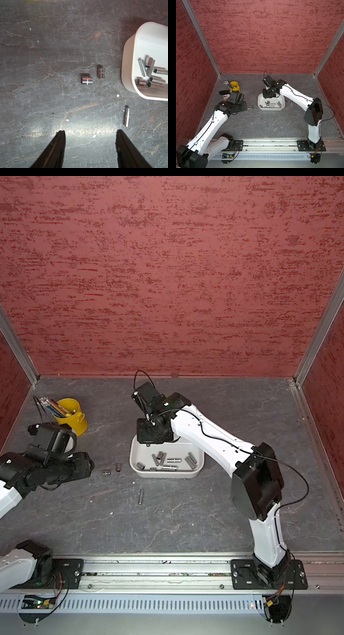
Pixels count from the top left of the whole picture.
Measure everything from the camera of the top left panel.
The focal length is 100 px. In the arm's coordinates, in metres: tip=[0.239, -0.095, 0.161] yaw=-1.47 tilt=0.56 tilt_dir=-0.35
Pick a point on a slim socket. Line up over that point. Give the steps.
Slim socket: pixel (126, 117)
Where the gripper would land: (73, 102)
Error right in the image: about 0.145 m
Error up in the image: about -0.044 m
Image right, in the arm's axes = (cos(yaw), sin(yaw)) = (cos(-1.47), sin(-1.47)) = (0.101, -0.995)
Image up, in the arm's axes = (-sin(yaw), cos(yaw)) = (0.995, 0.101)
Move = error right * image right + error up * image up = 0.145 * (0.101, -0.995) + (-0.044) * (0.995, 0.101) = (-0.029, -0.149) m
Goal = tip + move = (0.239, -0.095) + (-0.029, -0.149) = (0.210, -0.244) m
Distance to move = sqrt((-0.029)^2 + (-0.149)^2) = 0.152 m
Lined up before the move (within 0.02 m)? 0.152 >= 0.02, so no
